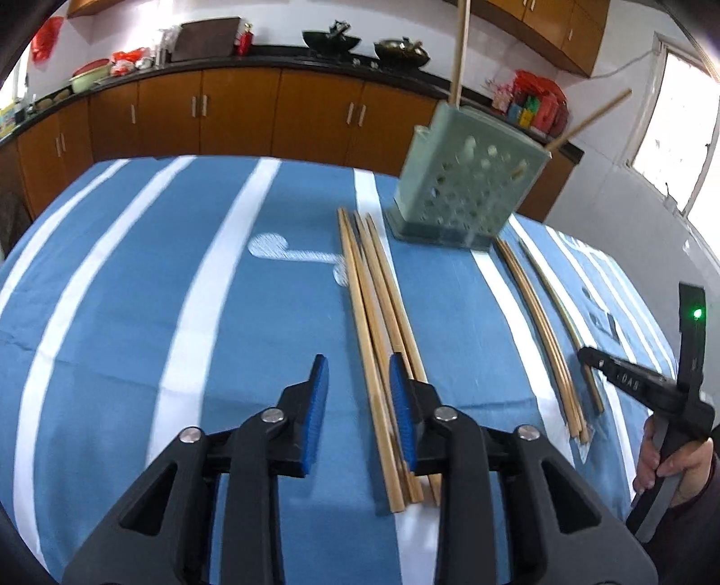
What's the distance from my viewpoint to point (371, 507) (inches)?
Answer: Its depth is about 4 in.
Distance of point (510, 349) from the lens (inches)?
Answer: Estimated at 8 in.
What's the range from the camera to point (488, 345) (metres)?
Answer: Point (488, 345) sits about 0.21 m away.
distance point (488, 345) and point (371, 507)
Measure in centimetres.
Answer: Just about 15 cm.
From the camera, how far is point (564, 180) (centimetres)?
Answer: I'd say 147 cm.
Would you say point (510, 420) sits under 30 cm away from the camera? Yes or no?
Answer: yes
